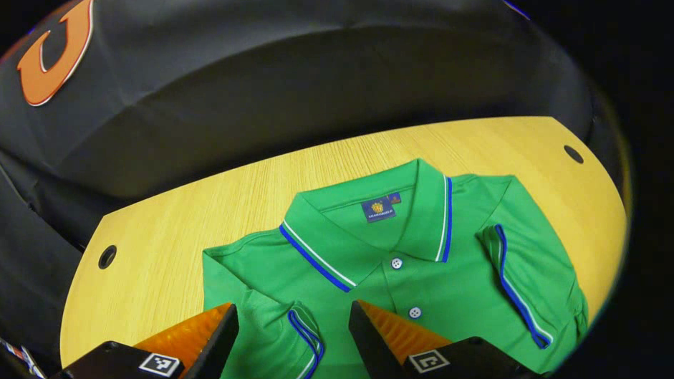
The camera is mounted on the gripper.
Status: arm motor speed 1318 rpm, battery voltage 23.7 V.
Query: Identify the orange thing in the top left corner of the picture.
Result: It is a curved, U-shaped orange emblem on a black surface.
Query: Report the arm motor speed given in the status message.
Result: The arm motor speed is 1318 rpm.
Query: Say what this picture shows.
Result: A green polo shirt with blue and white trim lies on a light wooden surface, with two gripper fingers with orange pads in front of it.
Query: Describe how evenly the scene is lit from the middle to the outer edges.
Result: Bright middle, dark edges
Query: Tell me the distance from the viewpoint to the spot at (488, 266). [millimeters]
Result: 148 mm
